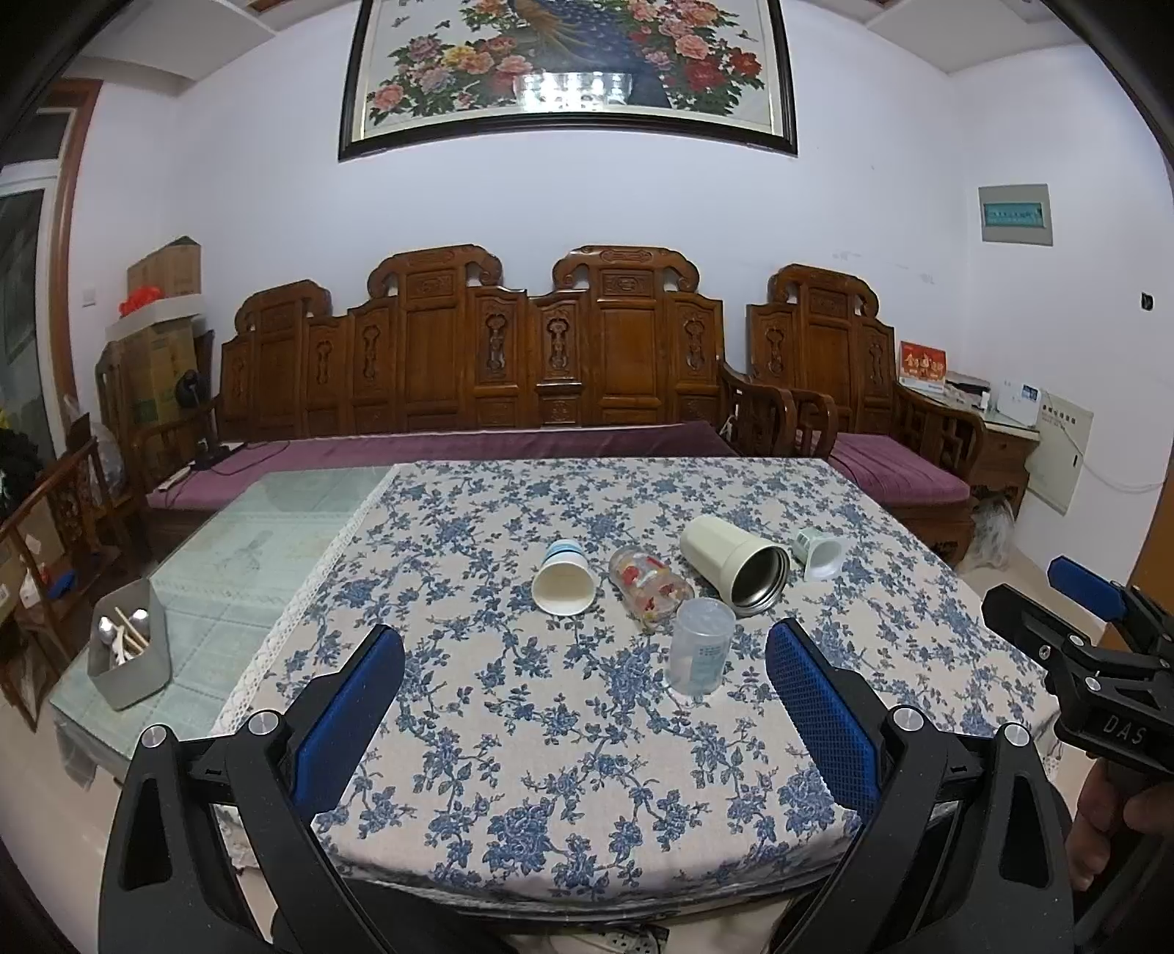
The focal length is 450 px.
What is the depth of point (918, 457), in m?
1.284
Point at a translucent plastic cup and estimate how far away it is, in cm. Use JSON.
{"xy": [703, 646], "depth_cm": 36.8}
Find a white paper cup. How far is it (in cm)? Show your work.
Position in the image: (563, 584)
Endpoints: (539, 566), (595, 594)
Apparent size = √((595 − 539)² + (594 − 566)²) = 63 px
Real size ≈ 7.1 cm
Distance from the camera = focal length × real size ÷ apparent size = 450 × 7.1 ÷ 63 = 50.7 cm
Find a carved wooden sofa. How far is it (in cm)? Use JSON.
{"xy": [478, 368], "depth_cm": 152.1}
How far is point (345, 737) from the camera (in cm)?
7.5
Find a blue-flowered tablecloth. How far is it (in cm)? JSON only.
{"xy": [588, 734], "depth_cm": 35.7}
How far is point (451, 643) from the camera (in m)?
0.458
